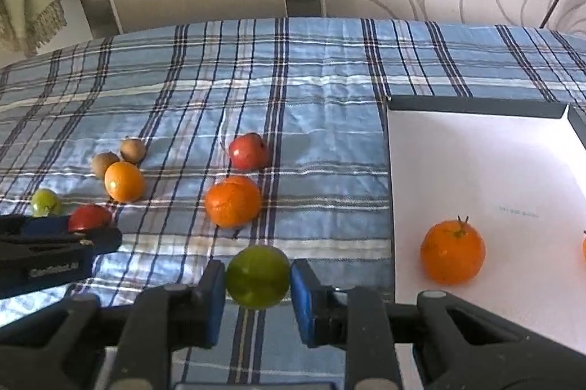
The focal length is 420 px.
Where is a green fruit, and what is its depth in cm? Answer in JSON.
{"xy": [257, 276], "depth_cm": 14.3}
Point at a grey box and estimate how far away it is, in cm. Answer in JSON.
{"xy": [485, 160], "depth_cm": 30.1}
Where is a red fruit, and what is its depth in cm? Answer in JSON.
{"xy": [89, 217], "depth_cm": 27.8}
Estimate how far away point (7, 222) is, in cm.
25.2
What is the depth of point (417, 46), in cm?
46.0
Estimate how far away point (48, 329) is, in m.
0.07
